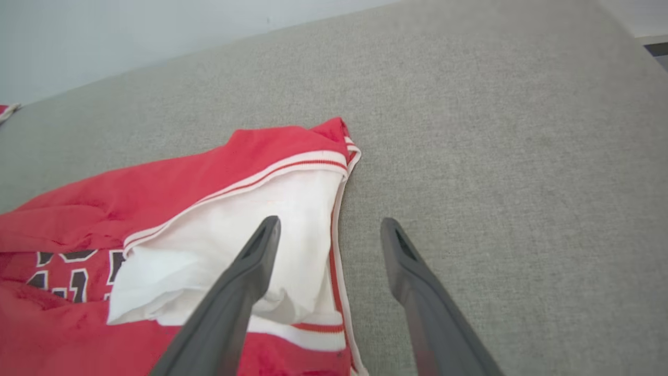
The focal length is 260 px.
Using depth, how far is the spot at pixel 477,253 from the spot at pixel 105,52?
89.2 cm

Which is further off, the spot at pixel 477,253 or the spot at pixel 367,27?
the spot at pixel 367,27

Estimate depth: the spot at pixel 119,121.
28.4 cm

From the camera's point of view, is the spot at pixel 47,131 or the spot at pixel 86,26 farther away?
the spot at pixel 86,26

